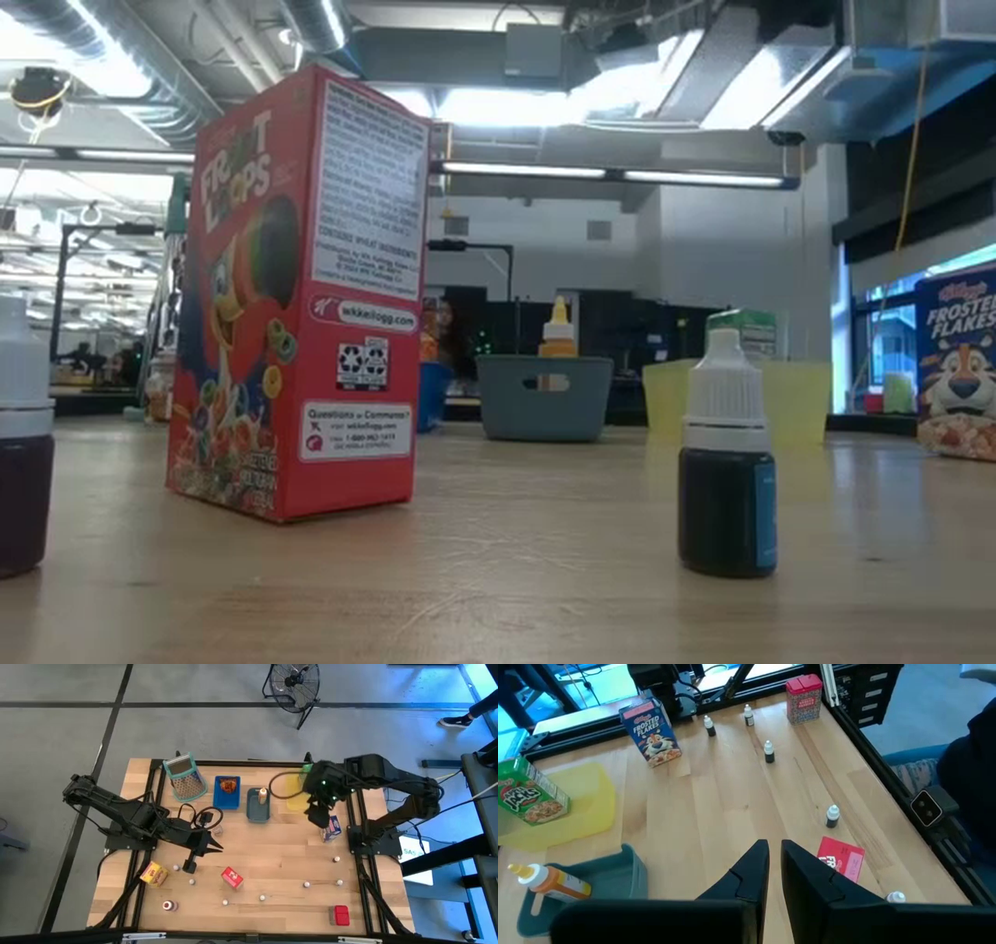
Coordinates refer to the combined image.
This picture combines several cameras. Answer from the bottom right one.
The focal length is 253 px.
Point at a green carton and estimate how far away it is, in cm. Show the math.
Pixel: (526, 798)
Opposite edges: (511, 813), (543, 775)
Span in the image = sqrt((543 - 511)^2 + (813 - 775)^2) = 50 px
Real span: about 8.7 cm
Distance from the camera = focal length * real span / span in the image = 253 * 8.7 / 50 = 44.0 cm
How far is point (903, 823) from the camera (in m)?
0.39
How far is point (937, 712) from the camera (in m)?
1.63
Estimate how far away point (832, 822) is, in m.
0.39
